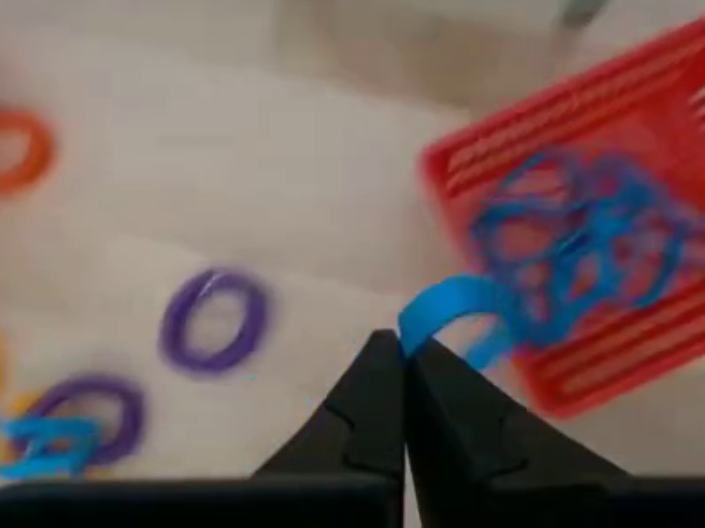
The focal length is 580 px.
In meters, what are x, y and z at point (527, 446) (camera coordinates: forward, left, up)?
(0.064, -0.019, -0.020)

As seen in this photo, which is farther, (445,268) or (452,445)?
(445,268)

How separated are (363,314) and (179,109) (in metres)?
0.134

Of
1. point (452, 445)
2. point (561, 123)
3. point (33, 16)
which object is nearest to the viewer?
point (452, 445)

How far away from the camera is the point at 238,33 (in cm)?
28.5

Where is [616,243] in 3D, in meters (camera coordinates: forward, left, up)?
(0.262, -0.120, 0.009)

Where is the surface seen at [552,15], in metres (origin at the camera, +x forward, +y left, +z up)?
(0.278, -0.097, 0.121)

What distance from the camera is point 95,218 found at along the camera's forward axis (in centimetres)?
27.8

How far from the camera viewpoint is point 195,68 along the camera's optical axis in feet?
0.932

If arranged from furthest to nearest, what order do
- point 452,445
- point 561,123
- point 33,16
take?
point 33,16 > point 561,123 > point 452,445

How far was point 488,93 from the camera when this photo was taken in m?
0.275

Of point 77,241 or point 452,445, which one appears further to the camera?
point 77,241

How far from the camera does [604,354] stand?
0.239 metres

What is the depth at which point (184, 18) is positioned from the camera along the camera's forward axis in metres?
0.287

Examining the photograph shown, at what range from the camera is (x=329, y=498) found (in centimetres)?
3.5

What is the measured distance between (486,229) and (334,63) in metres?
0.109

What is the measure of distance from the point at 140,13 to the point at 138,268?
0.129m

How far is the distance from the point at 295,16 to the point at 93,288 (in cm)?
16.4

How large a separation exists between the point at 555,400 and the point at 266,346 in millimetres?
128

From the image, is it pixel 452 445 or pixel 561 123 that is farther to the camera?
pixel 561 123

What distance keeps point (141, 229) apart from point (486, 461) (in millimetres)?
247

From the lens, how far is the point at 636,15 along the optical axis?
276 millimetres

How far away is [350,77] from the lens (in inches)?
11.01
